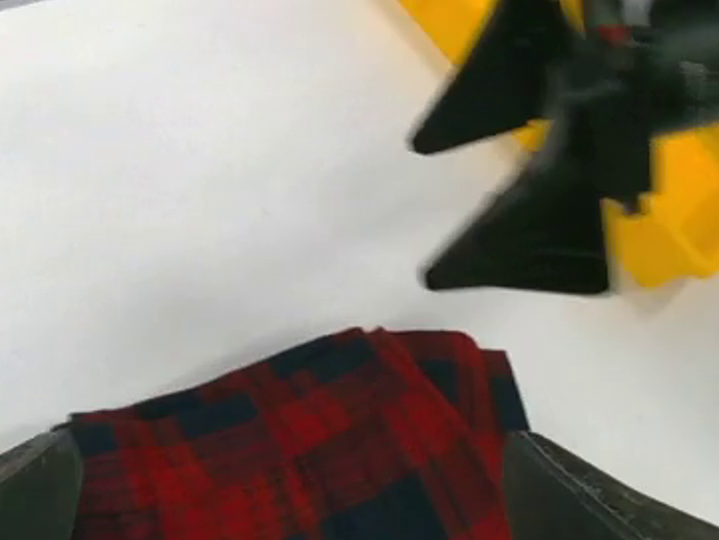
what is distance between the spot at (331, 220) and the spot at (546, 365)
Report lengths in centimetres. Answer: About 18.5 centimetres, straight-line.
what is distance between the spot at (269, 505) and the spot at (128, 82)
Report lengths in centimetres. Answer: About 29.6 centimetres, straight-line.
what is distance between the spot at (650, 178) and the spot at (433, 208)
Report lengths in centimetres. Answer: About 32.7 centimetres, straight-line.
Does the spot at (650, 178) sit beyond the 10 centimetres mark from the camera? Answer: Yes
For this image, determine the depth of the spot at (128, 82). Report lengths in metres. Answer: Estimated at 0.518 metres.
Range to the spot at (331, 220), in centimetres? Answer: It's about 53.2 centimetres away.
